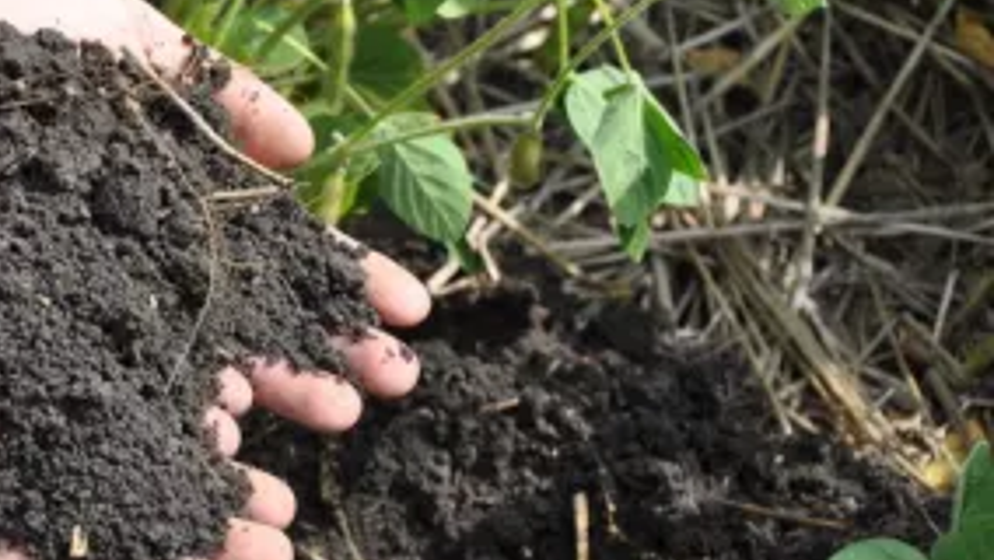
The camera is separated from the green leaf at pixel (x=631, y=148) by 38 in.
